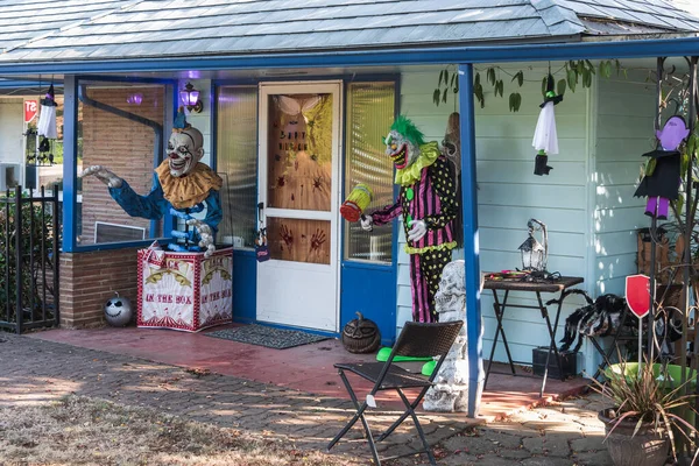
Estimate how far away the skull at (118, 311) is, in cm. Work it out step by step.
Endpoints: (116, 292), (116, 327)
Physical size ≈ 32.8 cm
Apparent size = 327 - 292 = 35 px
Focal length ≈ 1040 px
Depth = focal length × physical size / apparent size = 1040 × 32.8 / 35 = 974.6 cm
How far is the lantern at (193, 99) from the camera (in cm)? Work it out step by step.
Endpoints: (189, 81), (197, 113)
Physical size ≈ 30.7 cm
Apparent size = √((197 - 189)² + (113 - 81)²) = 33 px
Depth = focal length × physical size / apparent size = 1040 × 30.7 / 33 = 967.5 cm
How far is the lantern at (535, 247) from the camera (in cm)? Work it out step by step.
Endpoints: (533, 218), (531, 270)
Physical size ≈ 38.2 cm
Apparent size = √((533 - 531)² + (270 - 218)²) = 52 px
Depth = focal length × physical size / apparent size = 1040 × 38.2 / 52 = 764.0 cm
